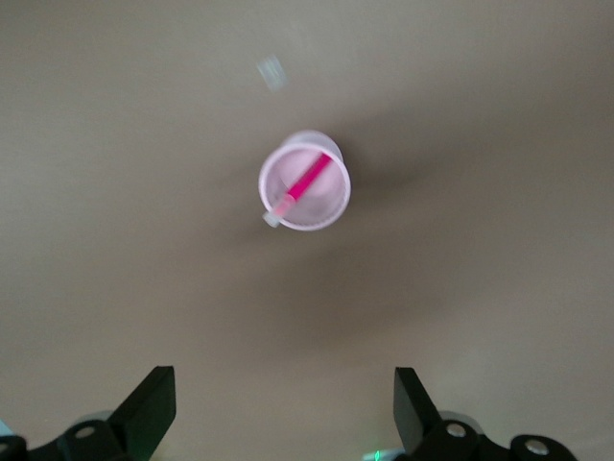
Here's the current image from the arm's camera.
Between the marker seen at (305, 181) and the cup seen at (328, 203), what's the distance?
a: 1.6 inches
b: 2.9 inches
c: 10.2 inches
d: 5.5 inches
a
Estimate how far the point at (123, 243) lies from the point at (363, 283) in the physical scene.
a: 21.7 inches
b: 8.1 inches
c: 13.2 inches
d: 4.9 inches
c
Which is further into the scene, the point at (482, 445) or the marker seen at (305, 181)?
a: the point at (482, 445)
b: the marker seen at (305, 181)
b
Need depth of the cup seen at (328, 203) from the camera.
a: 160.0 inches
b: 16.7 inches
c: 35.4 inches
d: 75.3 inches
b
how far is the point at (323, 284) from the point at (86, 58) in real life
a: 60.7 inches
b: 15.6 inches
c: 7.9 inches
d: 30.8 inches
b
